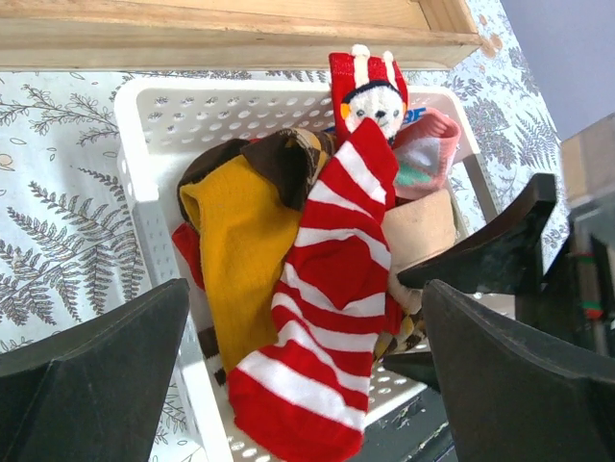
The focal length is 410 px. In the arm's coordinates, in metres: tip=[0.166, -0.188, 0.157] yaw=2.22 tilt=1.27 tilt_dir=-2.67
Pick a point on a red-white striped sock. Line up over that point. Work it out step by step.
Red-white striped sock: at (300, 380)
Going straight down, the gripper lands at: (214, 322)
Gap right in the image ~ 0.036 m
Gap up in the image ~ -0.031 m
Image right, in the arm's axes = (cos(yaw), sin(yaw)) = (cos(2.22), sin(2.22)) = (-0.605, 0.797)
Image up, in the arm's axes = (-sin(yaw), cos(yaw)) = (-0.797, -0.605)
Move = gap right * image right + gap up * image up = 0.036 * (-0.605, 0.797) + (-0.031) * (-0.797, -0.605) = (0.003, 0.047) m
Target = tip + move = (0.166, -0.188) + (0.003, 0.047) = (0.169, -0.141) m
Length of the move = sqrt(0.003**2 + 0.047**2) = 0.047 m
Lined up before the move (within 0.02 m)? 0.047 >= 0.02, so no
